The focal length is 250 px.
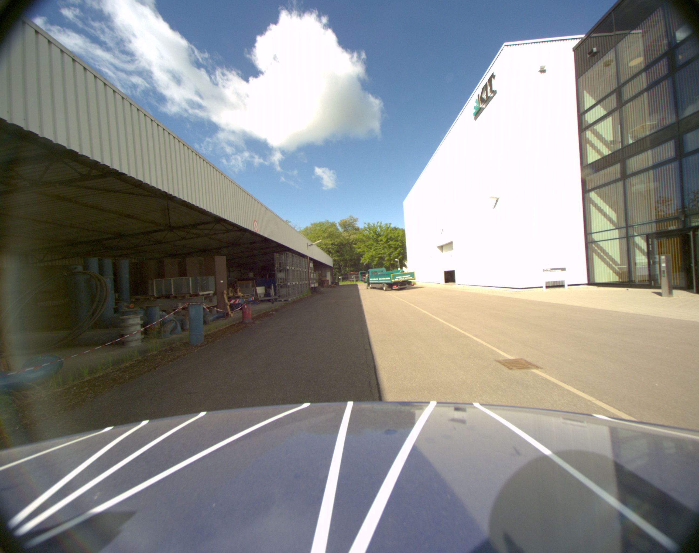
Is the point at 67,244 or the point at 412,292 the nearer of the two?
the point at 67,244

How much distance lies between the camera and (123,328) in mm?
6831

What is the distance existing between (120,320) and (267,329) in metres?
3.96

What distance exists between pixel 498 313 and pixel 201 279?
40.5ft

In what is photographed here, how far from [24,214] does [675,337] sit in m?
20.5

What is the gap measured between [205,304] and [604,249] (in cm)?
2113

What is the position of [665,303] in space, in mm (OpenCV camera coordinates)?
(10990, 830, 8574)

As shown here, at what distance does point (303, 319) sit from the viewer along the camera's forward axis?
34.0 ft

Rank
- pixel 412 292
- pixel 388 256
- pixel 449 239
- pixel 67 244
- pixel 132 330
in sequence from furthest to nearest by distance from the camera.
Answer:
pixel 388 256
pixel 449 239
pixel 412 292
pixel 67 244
pixel 132 330

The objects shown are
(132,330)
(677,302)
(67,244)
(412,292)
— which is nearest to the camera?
(132,330)

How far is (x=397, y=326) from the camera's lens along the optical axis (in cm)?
819

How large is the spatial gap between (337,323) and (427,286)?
2094 centimetres

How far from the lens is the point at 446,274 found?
31.3 meters

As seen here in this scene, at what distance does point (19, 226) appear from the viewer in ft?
35.3

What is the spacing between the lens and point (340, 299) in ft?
61.8

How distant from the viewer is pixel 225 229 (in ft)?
53.5

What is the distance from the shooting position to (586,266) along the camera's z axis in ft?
46.8

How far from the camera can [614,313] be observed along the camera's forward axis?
753 cm

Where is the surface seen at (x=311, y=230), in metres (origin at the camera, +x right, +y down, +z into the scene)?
(-11.04, -13.56, 67.91)

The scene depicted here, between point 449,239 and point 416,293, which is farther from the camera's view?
point 449,239

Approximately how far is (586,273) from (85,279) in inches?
883

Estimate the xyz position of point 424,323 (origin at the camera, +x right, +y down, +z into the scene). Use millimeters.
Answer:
(2583, 1552, 8669)

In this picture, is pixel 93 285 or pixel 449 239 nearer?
pixel 93 285
